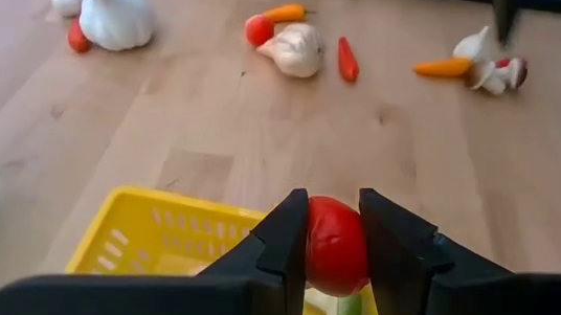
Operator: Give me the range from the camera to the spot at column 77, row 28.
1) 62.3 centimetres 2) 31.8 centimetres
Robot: 2) 31.8 centimetres
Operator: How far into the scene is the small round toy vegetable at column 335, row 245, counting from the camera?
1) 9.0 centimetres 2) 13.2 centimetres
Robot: 1) 9.0 centimetres
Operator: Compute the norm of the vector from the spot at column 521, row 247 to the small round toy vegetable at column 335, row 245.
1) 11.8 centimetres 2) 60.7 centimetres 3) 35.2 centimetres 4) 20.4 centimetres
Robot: 4) 20.4 centimetres
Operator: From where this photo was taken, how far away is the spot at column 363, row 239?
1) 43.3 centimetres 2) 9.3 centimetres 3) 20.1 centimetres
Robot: 2) 9.3 centimetres
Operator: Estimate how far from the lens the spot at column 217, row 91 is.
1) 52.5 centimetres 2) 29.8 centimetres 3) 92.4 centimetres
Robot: 2) 29.8 centimetres
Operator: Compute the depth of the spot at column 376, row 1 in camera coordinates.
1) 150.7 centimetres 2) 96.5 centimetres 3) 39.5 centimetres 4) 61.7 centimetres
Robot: 3) 39.5 centimetres
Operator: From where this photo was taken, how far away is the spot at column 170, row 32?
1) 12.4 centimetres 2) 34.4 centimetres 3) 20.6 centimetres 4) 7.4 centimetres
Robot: 2) 34.4 centimetres
